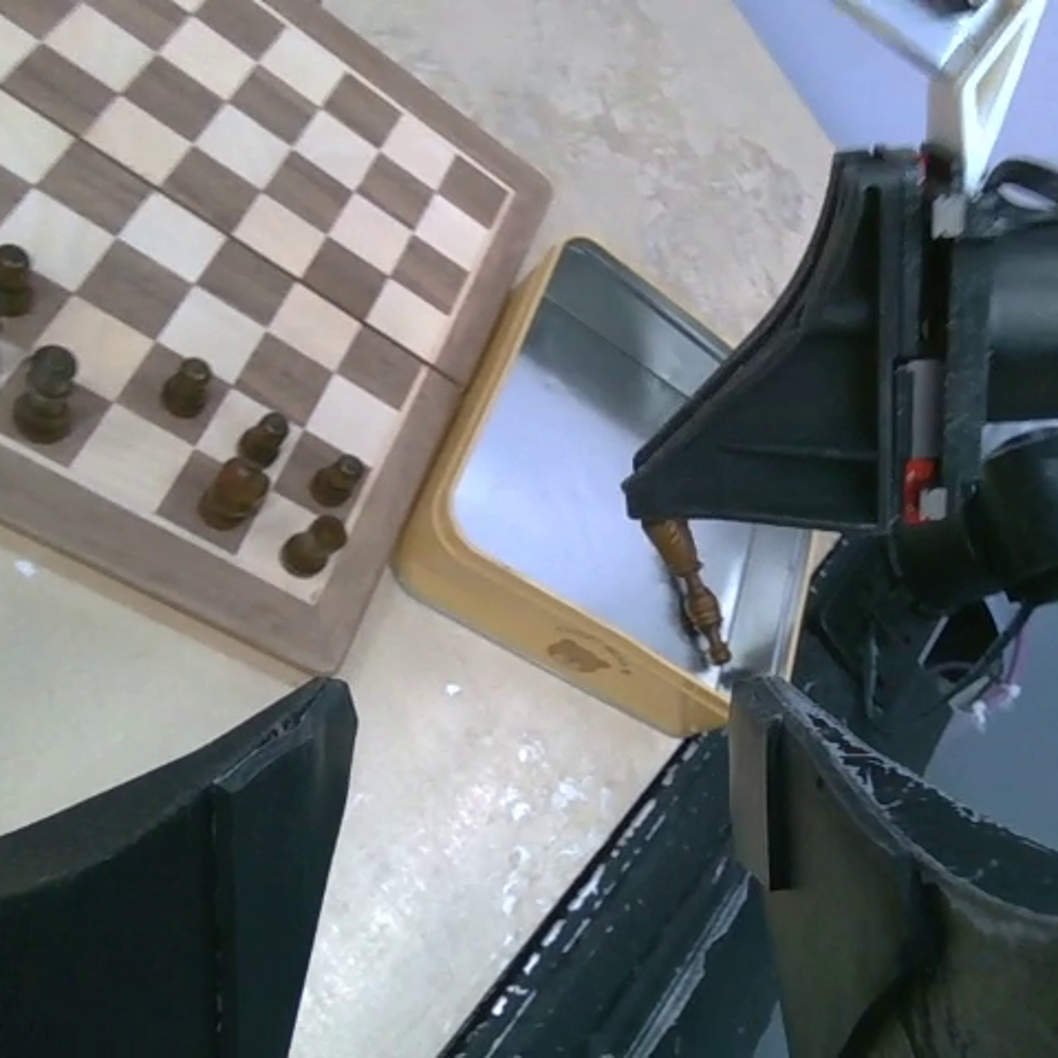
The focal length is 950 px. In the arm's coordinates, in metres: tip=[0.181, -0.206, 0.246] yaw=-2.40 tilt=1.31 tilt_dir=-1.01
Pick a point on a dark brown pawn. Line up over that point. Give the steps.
Dark brown pawn: at (305, 552)
Where the gripper would land: (208, 843)
Error right in the picture ≈ 0.009 m
Error up in the picture ≈ 0.097 m
Picture right, in the arm's axes = (cos(yaw), sin(yaw)) = (cos(-2.40), sin(-2.40)) = (-0.737, -0.675)
Picture up, in the arm's axes = (-sin(yaw), cos(yaw)) = (0.675, -0.737)
Move = error right · picture right + error up · picture up = 0.009 · (-0.737, -0.675) + 0.097 · (0.675, -0.737) = (0.059, -0.078) m
Target = tip + move = (0.181, -0.206) + (0.059, -0.078) = (0.240, -0.284) m
Distance to move = √(0.059² + (-0.078)²) = 0.098 m
Lined up already (within 0.02 m)? 0.098 ≥ 0.02, so no
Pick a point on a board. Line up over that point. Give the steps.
Board: at (274, 219)
Where the gripper would land: (208, 843)
Error right in the picture ≈ -0.021 m (measured in the arm's xy plane; from this camera angle, the point appears right of the landing spot)
Error up in the picture ≈ 0.242 m
Picture right, in the arm's axes = (cos(yaw), sin(yaw)) = (cos(-2.40), sin(-2.40)) = (-0.737, -0.675)
Picture up, in the arm's axes = (-sin(yaw), cos(yaw)) = (0.675, -0.737)
Move = error right · picture right + error up · picture up = -0.021 · (-0.737, -0.675) + 0.242 · (0.675, -0.737) = (0.179, -0.164) m
Target = tip + move = (0.181, -0.206) + (0.179, -0.164) = (0.360, -0.370) m
Distance to move = √(0.179² + (-0.164)²) = 0.243 m
Lined up already (within 0.02 m)? 0.243 ≥ 0.02, so no
